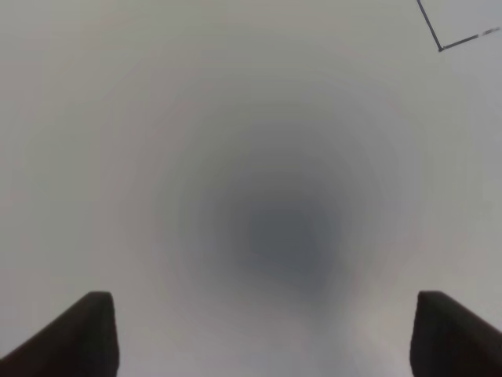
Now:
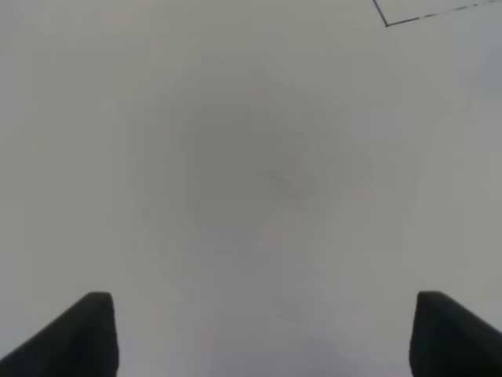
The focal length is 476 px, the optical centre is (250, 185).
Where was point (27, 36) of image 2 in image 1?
[15, 100]
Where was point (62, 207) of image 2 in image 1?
[128, 325]
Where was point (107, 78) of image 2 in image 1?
[129, 158]
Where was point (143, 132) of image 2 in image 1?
[187, 227]
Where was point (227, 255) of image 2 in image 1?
[303, 366]
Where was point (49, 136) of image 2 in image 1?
[87, 239]
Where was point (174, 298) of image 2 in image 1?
out of view
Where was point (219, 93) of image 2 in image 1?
[257, 171]
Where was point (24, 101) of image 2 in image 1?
[45, 195]
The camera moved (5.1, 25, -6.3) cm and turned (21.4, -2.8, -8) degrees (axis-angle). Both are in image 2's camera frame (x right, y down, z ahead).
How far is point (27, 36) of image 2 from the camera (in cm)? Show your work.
Match in image 1: (15, 100)
Lens distortion: small
Corrected for the turn = (15, 100) rotated by (-21.4, 2.8, 8) degrees = (46, 250)
Disparity in y = 250 - 36 = 214 px
Pixels from centre = 250 - 185 = 65 px
Depth = (focal length * move down - pixels from centre * move ahead) / disparity = (476 * 25 - 65 * (-6.3)) / 214 = (11900 - (-409.5)) / 214 = 12309.5 / 214 = 57.5 cm
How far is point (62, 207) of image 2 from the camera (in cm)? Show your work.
Match in image 1: (128, 325)
Lens distortion: small
Corrected for the turn = (128, 325) rotated by (-21.4, 2.8, 8) degrees = (95, 527)
Disparity in y = 527 - 207 = 320 px
Pixels from centre = 527 - 185 = 342 px
Depth = (focal length * move down - pixels from centre * move ahead) / disparity = (476 * 25 - 342 * (-6.3)) / 320 = (11900 - (-2154.6)) / 320 = 14054.6 / 320 = 43.9 cm
